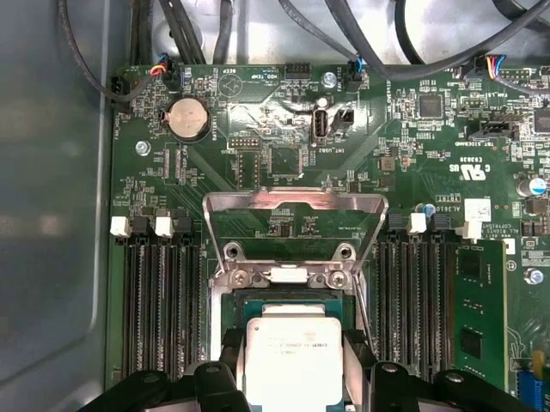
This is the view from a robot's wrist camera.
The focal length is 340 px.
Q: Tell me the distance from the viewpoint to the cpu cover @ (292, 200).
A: ~0.169 m
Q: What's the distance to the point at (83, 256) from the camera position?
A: ~0.153 m
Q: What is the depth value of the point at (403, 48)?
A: ~0.180 m
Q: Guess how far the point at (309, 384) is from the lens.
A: ~0.150 m
